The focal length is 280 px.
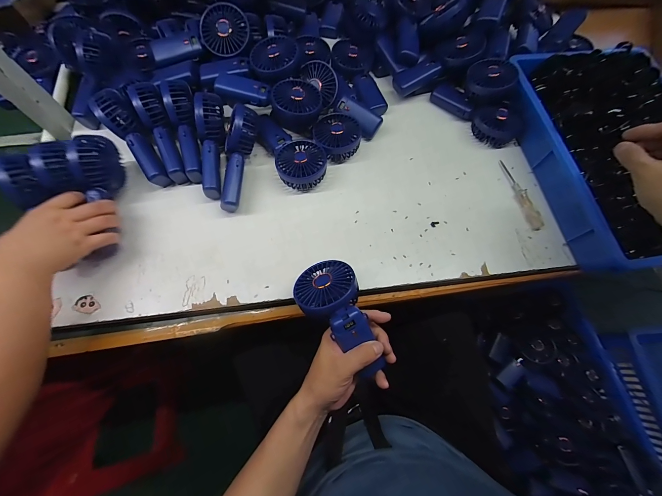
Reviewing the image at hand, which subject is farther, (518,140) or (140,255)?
(518,140)

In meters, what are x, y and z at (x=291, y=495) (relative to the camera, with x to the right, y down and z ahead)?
(-0.049, 0.310, 0.354)

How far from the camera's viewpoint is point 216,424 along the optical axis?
104.5 cm

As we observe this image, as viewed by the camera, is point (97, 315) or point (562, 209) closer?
point (97, 315)

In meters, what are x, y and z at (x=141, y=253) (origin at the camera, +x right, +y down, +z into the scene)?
(-0.308, 0.009, 0.460)

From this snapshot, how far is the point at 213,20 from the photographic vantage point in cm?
51.1

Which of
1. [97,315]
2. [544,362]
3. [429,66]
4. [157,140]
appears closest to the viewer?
[97,315]

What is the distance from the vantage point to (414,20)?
22.36 inches

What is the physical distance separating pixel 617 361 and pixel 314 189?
1.060 m

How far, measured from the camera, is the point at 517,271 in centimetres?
46.7

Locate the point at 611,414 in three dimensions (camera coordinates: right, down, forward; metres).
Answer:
(0.713, 0.425, 0.720)

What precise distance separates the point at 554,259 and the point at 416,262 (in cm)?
23.5

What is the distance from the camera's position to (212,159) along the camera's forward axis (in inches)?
18.58

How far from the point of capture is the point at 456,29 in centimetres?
54.2

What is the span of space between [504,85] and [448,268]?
0.356 meters

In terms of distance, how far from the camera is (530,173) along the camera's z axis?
1.770 feet

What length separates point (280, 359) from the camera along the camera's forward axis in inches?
22.74

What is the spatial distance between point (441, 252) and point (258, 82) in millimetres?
429

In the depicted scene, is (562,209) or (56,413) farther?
(56,413)

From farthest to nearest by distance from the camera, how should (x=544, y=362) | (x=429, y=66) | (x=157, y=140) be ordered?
1. (x=544, y=362)
2. (x=429, y=66)
3. (x=157, y=140)

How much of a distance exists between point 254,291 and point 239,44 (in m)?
0.451

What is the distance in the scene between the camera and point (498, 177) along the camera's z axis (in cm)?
52.8

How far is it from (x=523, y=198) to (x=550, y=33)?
39.6cm
